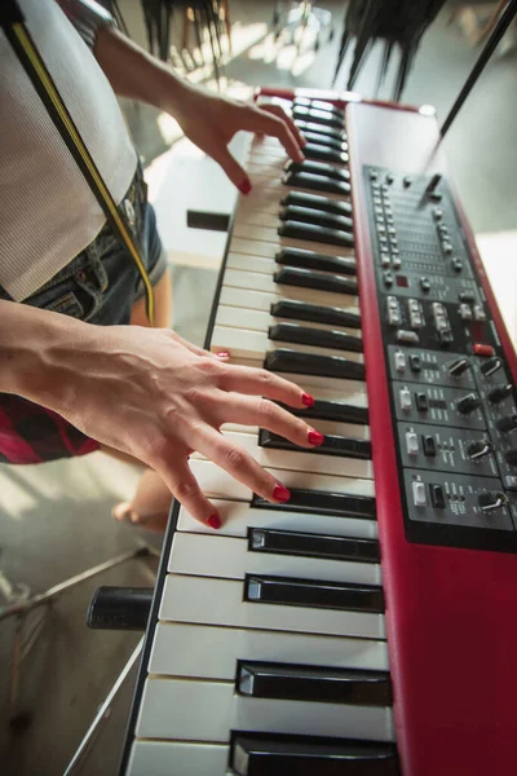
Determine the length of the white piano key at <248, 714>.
About 13.9 centimeters, I think.

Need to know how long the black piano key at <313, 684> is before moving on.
I'd guess 8.8 centimeters.

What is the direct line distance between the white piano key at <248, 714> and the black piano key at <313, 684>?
Roughly 3.9 centimeters in a straight line.

